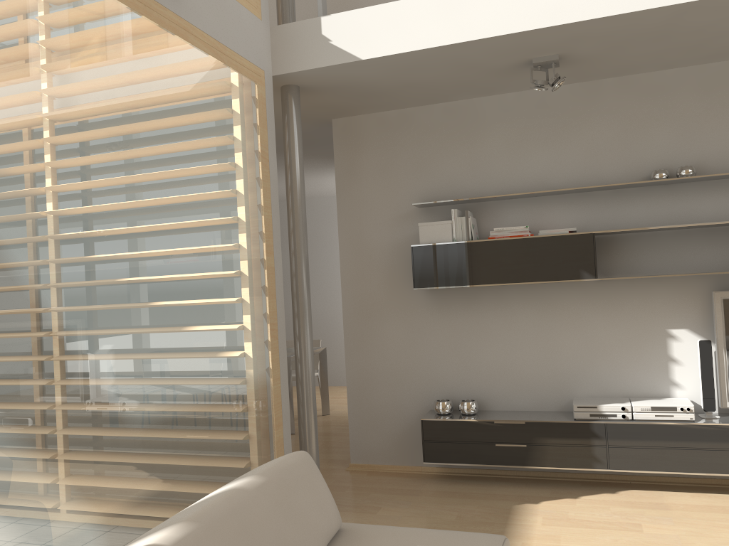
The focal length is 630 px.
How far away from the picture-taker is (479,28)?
3.43m

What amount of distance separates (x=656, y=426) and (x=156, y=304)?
3.03m

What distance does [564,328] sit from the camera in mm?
4330

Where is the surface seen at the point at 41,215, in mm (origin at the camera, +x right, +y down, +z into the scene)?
(-1085, -195, 2122)

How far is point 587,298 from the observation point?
169 inches

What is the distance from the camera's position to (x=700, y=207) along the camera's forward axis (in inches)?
160

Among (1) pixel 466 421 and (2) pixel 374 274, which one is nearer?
(1) pixel 466 421

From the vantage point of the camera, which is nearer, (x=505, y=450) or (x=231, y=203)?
(x=231, y=203)

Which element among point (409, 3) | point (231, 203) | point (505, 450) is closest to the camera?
point (231, 203)

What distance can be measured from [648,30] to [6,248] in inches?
129

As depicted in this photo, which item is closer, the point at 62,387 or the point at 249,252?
the point at 62,387

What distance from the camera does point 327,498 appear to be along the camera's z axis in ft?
6.80

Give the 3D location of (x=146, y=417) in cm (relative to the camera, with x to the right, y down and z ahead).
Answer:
(-89, 59, 256)

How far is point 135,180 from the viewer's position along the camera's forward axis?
2.58 metres

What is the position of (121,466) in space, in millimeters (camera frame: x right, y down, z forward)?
(-928, 738, 2410)

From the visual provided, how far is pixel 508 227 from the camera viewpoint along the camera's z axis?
4.45m

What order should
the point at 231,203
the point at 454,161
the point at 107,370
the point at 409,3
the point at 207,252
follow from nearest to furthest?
the point at 107,370, the point at 207,252, the point at 231,203, the point at 409,3, the point at 454,161

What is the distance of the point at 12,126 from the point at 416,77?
2.57 metres

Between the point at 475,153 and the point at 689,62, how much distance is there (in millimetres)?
1454

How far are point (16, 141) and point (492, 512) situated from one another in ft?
10.4

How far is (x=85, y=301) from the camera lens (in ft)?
7.49

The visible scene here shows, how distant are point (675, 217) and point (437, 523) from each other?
8.08ft

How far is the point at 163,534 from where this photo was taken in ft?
4.79
